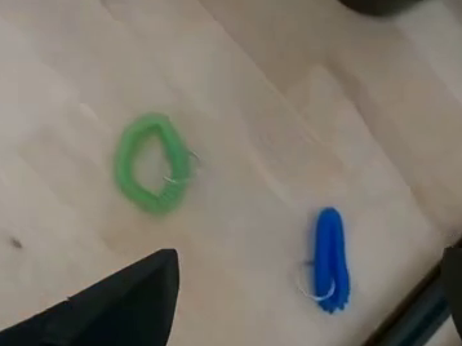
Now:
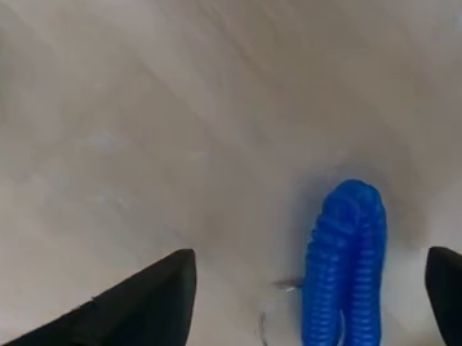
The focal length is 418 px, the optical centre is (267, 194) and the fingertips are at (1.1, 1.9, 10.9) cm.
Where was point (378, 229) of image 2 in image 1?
[341, 227]
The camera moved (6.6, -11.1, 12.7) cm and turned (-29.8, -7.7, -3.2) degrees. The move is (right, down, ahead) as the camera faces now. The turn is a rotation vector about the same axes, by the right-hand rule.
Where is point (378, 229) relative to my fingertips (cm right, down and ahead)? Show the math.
Match in image 1: (341, 227)
Lens distortion: small
Without the rotation = (341, 227) rotated by (29.8, 7.7, 3.2) degrees = (417, 0)
Disparity in y = 0 - 229 = -229 px
Pixels from centre = 0 - 194 = -194 px
Depth = (focal length * move down - pixels from centre * move ahead) / disparity = (418 * (-11.1) - (-194) * 12.7) / (-229) = (-4639.8 - (-2463.8)) / (-229) = -2176 / (-229) = 9.5 cm
Right of the camera = (x - centre x) * depth / focal length = (378 - 267) * 9.5 / 418 = 2.5 cm
Down from the camera = (y - centre y) * depth / focal length = (229 - 194) * 9.5 / 418 = 0.8 cm
From the fingertips = (right, down, depth) - fingertips = (2.5, 0.8, 9.5) - (1.1, 1.9, 10.9) = (1.4, -1.1, -1.4) cm
If I closed now, would that point be between the fingertips? maybe
